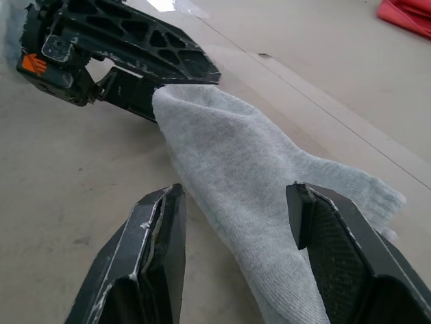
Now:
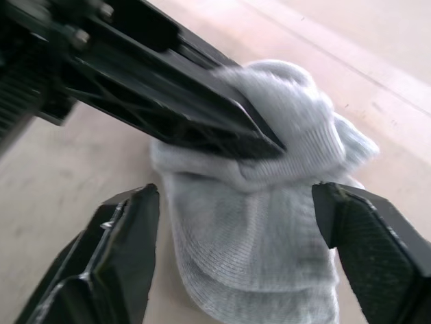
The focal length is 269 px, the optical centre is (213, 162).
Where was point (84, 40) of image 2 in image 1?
moved
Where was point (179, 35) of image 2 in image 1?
moved
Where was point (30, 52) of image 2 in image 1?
moved
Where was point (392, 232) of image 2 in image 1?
on the gripper
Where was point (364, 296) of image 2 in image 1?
on the gripper
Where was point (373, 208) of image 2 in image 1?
on the gripper
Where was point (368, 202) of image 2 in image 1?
on the gripper
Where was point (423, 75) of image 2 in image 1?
out of view
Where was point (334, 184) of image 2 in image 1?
on the gripper
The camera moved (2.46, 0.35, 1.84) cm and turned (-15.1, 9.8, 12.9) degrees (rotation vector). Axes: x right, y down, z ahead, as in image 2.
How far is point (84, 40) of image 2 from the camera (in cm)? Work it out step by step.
Match in image 1: it moved, so can't triangulate
Depth ≈ 7.4 cm
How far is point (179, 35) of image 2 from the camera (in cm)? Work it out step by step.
Match in image 1: it moved, so can't triangulate
Depth ≈ 10.2 cm
